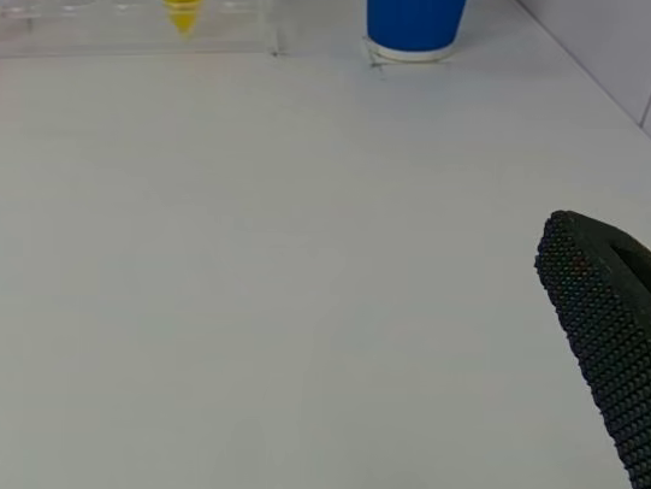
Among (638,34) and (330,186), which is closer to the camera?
(330,186)

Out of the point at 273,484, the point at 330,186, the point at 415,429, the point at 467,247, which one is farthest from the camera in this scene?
the point at 330,186

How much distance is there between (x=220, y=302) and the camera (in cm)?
33.1

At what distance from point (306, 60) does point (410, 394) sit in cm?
30.4

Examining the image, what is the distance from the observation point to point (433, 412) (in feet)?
0.960

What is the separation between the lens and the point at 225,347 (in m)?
0.309

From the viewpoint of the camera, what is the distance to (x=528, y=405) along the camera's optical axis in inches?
11.81

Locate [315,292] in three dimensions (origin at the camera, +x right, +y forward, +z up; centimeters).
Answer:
(-0.5, 34.2, -2.1)

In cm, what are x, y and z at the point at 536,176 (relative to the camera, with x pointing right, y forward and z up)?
(10.7, 43.7, 3.5)

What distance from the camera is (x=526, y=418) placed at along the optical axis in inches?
11.63

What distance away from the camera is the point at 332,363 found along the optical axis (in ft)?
1.012

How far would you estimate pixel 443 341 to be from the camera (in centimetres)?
32.4

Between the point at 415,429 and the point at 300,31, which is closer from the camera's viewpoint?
the point at 415,429

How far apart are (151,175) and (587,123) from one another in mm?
256

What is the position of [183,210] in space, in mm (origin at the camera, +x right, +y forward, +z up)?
(-71, 385, 17)

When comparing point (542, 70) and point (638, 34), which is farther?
point (542, 70)

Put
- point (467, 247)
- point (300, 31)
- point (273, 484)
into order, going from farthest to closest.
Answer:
point (300, 31), point (467, 247), point (273, 484)

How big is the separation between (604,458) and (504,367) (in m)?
0.049

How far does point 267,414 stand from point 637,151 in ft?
0.936

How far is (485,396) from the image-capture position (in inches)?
11.86

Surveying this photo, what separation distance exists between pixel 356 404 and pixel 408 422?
0.063 feet

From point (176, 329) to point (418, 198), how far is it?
154 millimetres

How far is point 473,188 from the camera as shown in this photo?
1.381 ft
